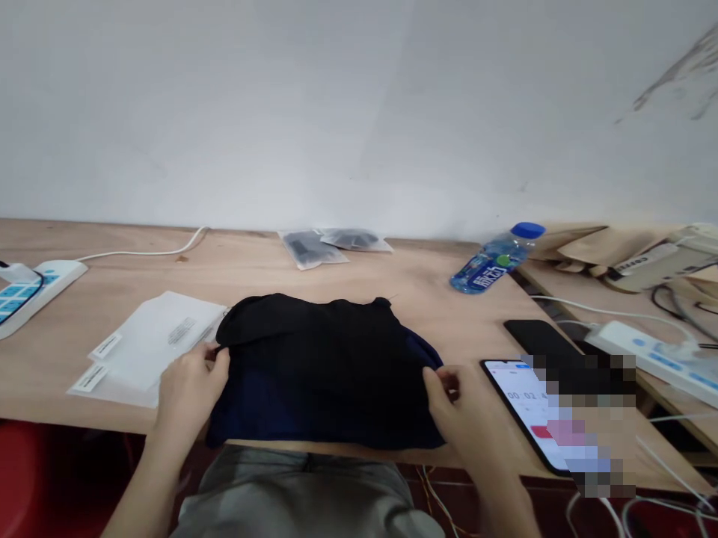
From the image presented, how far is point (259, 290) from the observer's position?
458mm

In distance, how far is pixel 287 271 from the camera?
20.66 inches

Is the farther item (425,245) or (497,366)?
(425,245)

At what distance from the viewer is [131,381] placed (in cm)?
28.7

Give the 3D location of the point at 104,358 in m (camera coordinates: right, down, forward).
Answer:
(-0.397, 0.193, 0.294)

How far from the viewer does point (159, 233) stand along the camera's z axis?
55.2cm

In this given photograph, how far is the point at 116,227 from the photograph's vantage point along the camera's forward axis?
53.2 centimetres

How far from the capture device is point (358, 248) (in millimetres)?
621

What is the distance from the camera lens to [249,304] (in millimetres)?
410

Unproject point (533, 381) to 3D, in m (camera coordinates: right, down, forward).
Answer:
(0.243, 0.218, 0.440)

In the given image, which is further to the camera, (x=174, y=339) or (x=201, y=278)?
(x=201, y=278)

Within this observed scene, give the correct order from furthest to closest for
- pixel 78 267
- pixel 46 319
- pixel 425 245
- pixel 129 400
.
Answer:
pixel 425 245, pixel 78 267, pixel 46 319, pixel 129 400

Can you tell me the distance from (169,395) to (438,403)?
29.2 cm

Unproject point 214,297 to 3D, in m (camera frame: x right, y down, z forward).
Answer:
(-0.282, 0.077, 0.422)

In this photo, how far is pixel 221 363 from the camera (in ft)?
0.93

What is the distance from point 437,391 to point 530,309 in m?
0.38

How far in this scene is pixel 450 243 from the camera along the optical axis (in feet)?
2.54

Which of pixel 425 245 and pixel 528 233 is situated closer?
pixel 528 233

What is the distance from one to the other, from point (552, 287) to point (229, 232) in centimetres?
79.2

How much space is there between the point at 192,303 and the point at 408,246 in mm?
570

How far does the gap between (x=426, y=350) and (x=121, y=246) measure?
0.73 m

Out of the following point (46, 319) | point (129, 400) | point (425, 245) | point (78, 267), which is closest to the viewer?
point (129, 400)

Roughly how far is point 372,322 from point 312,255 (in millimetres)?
242
